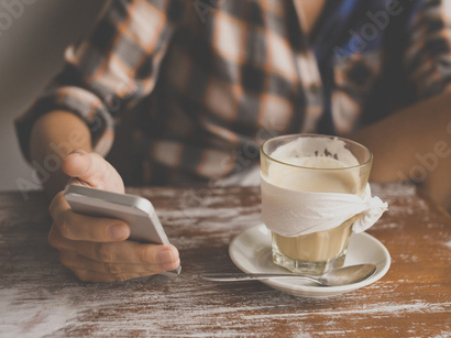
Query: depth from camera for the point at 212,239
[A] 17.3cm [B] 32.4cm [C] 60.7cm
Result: C
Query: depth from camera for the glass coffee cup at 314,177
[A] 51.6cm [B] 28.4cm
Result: A
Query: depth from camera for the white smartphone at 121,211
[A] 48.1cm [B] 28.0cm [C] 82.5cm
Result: A
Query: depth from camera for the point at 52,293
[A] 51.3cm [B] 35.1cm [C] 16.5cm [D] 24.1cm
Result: A
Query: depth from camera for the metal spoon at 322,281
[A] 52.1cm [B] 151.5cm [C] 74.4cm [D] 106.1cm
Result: A
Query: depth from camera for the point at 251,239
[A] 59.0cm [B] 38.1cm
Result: A
